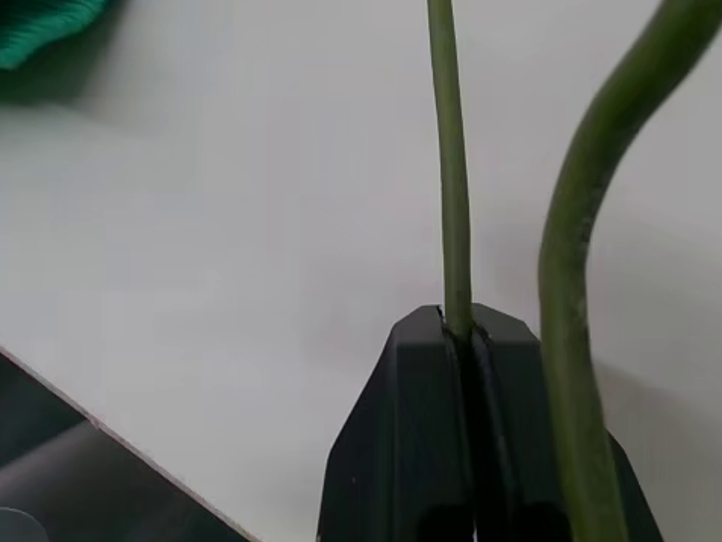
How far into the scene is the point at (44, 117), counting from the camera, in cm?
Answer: 17.4
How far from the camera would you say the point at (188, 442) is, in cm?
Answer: 14.0
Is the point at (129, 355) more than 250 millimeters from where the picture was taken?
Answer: No.
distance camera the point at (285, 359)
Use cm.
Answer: 13.9
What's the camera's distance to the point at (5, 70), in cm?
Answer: 18.1
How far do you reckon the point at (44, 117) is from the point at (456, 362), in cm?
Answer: 15.4
